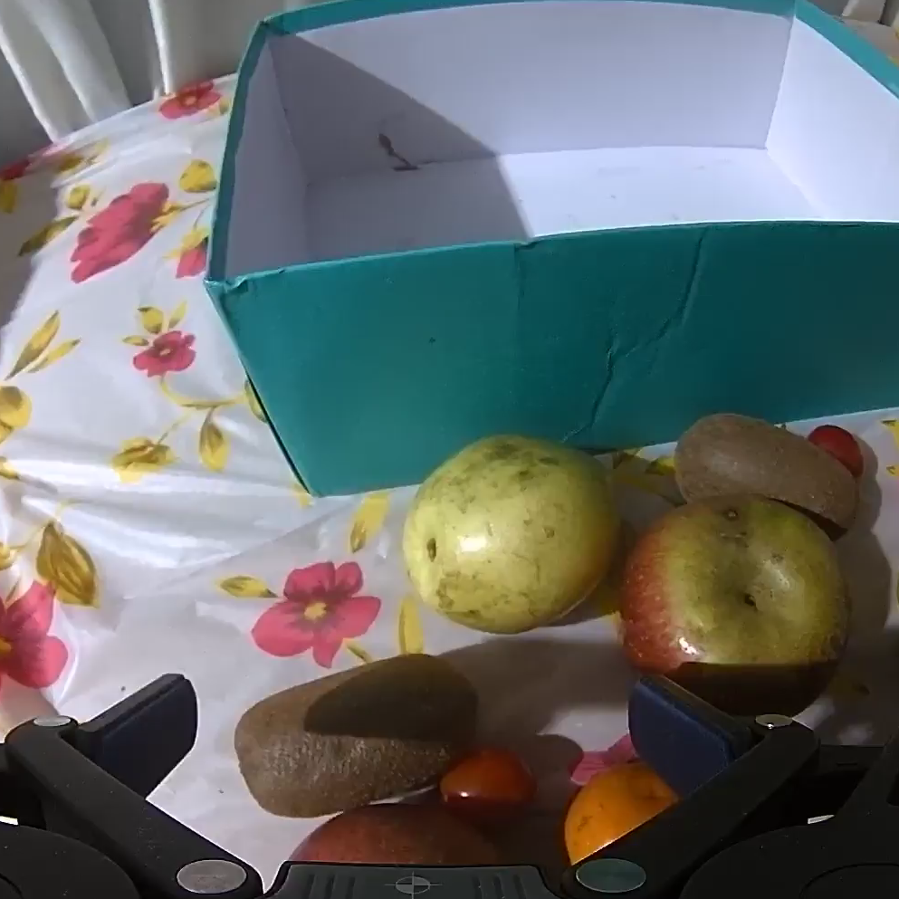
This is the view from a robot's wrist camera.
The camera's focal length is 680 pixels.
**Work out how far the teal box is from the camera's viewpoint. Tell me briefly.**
That's 18.5cm.

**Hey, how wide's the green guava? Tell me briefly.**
Something like 6.1cm.

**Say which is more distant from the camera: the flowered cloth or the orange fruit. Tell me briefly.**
The flowered cloth, by depth.

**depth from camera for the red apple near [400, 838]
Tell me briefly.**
Around 15.5cm.

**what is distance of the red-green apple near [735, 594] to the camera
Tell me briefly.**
16.3cm or so.

